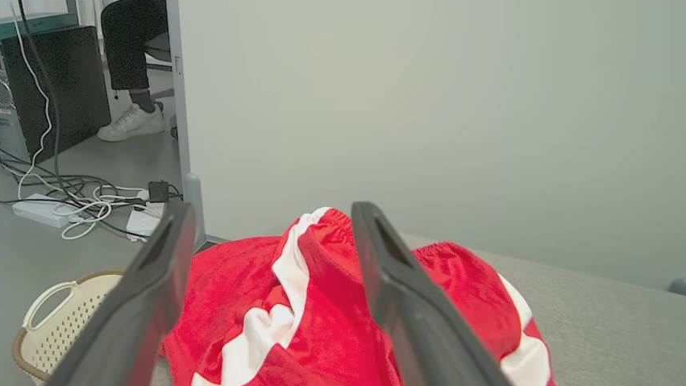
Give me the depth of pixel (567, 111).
0.632 m
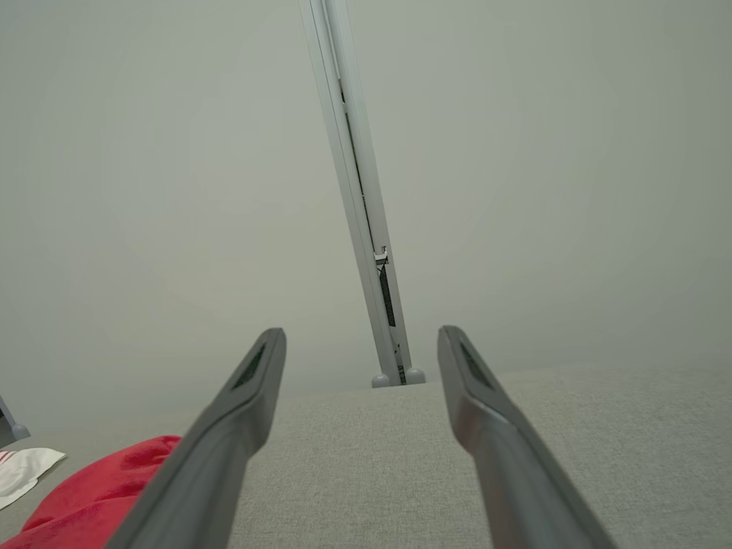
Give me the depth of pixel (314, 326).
0.734 m
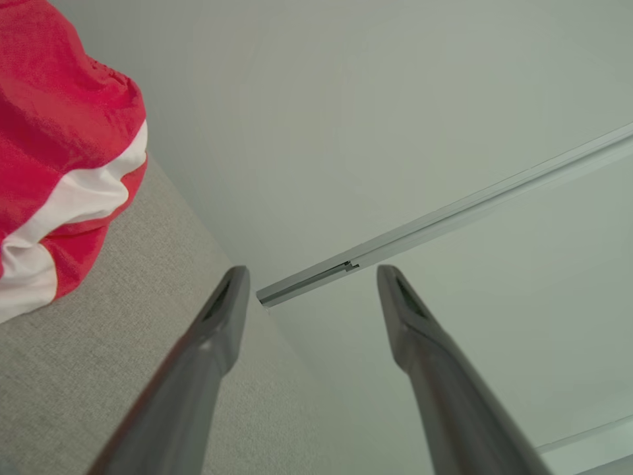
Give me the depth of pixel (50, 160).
0.173 m
